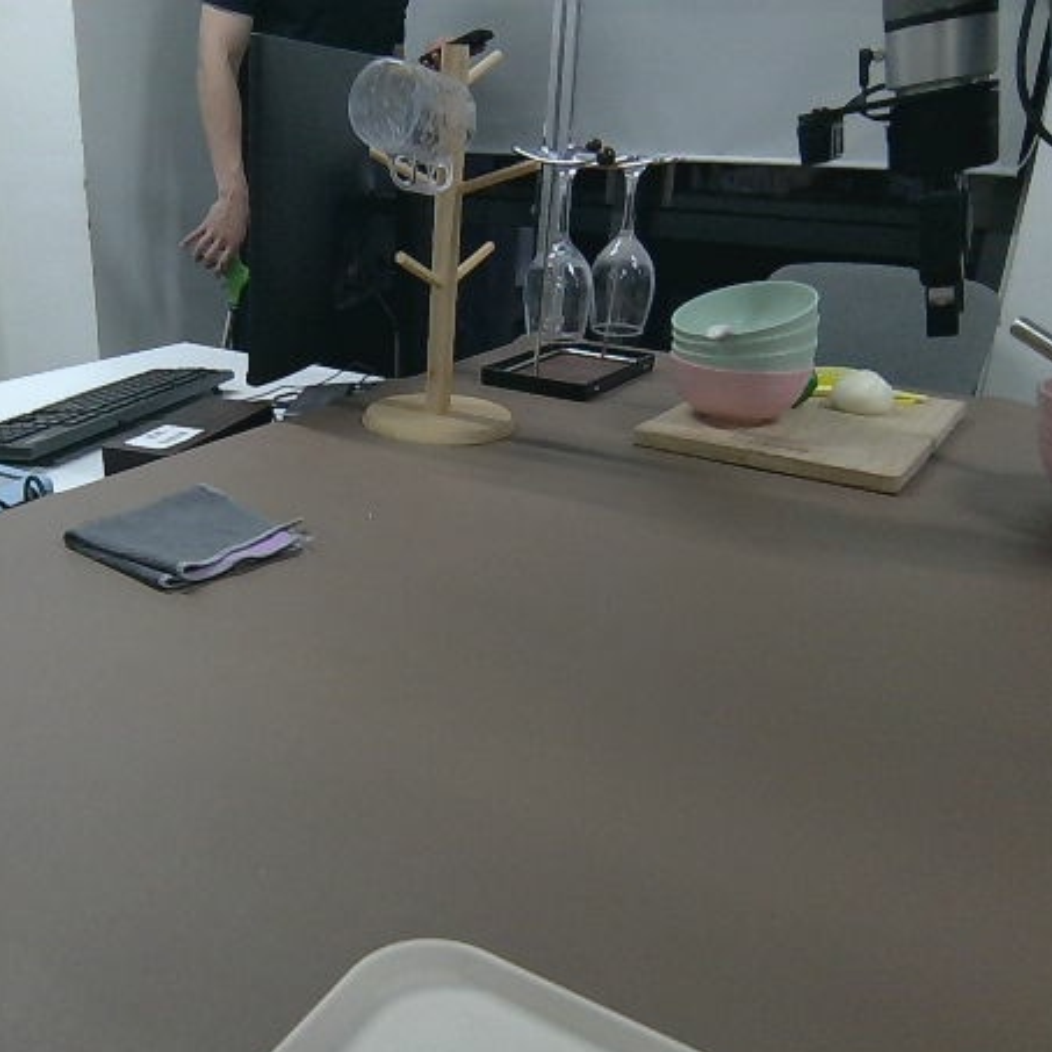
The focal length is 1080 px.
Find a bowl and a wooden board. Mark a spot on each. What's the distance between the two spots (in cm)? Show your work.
Bowl: at (732, 395), depth: about 100.0 cm
Wooden board: at (820, 442), depth: about 98.3 cm
Difference across the image: about 8.7 cm
Depth difference = 100.0 - 98.3 = 1.7 cm
Straight-line distance = sqrt(difference across the image^2 + depth difference^2) = sqrt(8.7^2 + 1.7^2) = 8.9 cm
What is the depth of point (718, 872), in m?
0.442
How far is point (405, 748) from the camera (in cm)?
52.1
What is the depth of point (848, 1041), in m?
0.362
